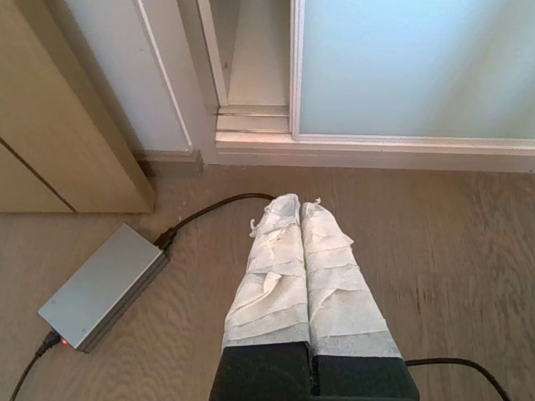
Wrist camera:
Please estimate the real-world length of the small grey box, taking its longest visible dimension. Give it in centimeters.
~20.6 cm
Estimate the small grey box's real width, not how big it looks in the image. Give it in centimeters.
~10.9 cm
